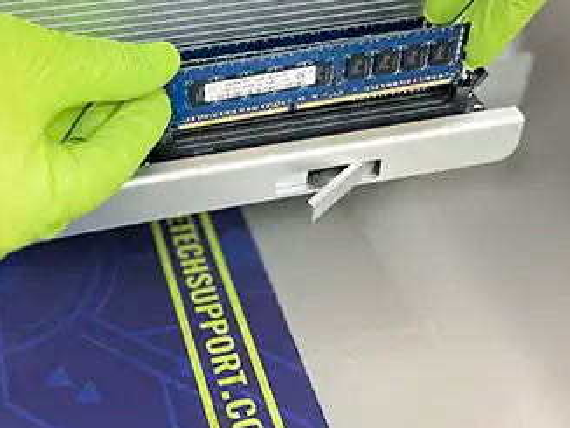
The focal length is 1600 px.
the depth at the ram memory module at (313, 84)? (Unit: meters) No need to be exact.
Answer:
about 0.71 m
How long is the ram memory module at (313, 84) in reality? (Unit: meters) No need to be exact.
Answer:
about 0.13 m
